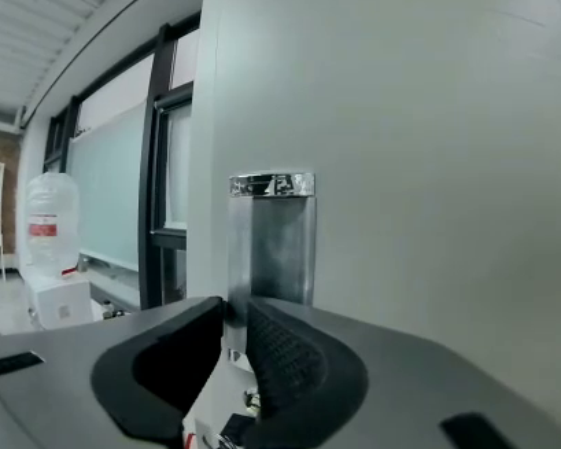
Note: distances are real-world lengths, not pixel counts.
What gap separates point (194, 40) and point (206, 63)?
1.546 metres

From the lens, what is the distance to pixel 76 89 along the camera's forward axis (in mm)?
1330

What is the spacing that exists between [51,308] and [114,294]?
93.4 centimetres

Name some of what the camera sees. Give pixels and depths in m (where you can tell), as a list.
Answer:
- key (224, 441)
- handle (270, 232): 0.115 m

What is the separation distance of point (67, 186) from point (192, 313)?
1163 mm

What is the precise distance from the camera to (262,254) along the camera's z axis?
115mm

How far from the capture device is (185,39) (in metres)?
1.043

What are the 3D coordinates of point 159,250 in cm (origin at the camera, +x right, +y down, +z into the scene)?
(-73.9, 18.2, 115.3)

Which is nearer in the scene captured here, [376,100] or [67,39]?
[376,100]

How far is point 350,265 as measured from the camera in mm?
120

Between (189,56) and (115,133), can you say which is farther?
(115,133)

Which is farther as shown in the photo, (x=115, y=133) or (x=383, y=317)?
(x=115, y=133)

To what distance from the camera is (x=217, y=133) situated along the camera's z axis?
4.85 inches

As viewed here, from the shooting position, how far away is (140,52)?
43.87 inches

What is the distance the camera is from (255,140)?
0.120 m

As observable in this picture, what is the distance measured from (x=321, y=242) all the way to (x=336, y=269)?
0.018 metres

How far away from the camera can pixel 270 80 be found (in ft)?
0.378

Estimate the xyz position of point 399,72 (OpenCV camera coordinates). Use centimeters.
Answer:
(8.1, -9.1, 10.7)
